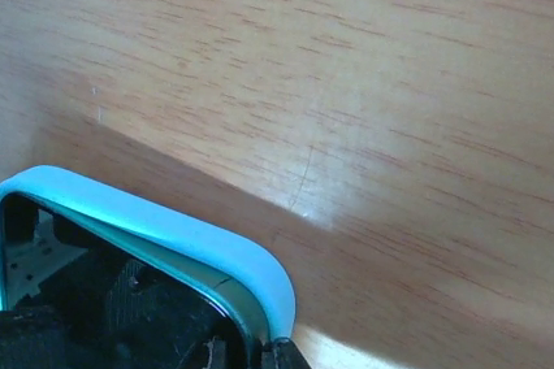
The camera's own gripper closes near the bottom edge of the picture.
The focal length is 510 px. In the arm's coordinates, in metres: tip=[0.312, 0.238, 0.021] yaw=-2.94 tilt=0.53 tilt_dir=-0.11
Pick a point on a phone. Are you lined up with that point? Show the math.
Phone: pixel (83, 247)
Spot straight below the gripper: (244, 363)
Offset right in the image ~ -0.039 m
Offset up in the image ~ 0.015 m
Image right, in the arm's axes = (cos(yaw), sin(yaw)) = (cos(-2.94), sin(-2.94)) = (-0.980, -0.200)
Image up, in the arm's axes = (-sin(yaw), cos(yaw)) = (0.200, -0.980)
Move = offset right * image right + offset up * image up = -0.039 * (-0.980, -0.200) + 0.015 * (0.200, -0.980) = (0.041, -0.007) m
Goal = tip + move = (0.312, 0.238) + (0.041, -0.007) = (0.353, 0.231) m
Length of the move = sqrt(0.041**2 + (-0.007)**2) = 0.042 m
Lined up (within 0.02 m)? 0.042 >= 0.02, so no
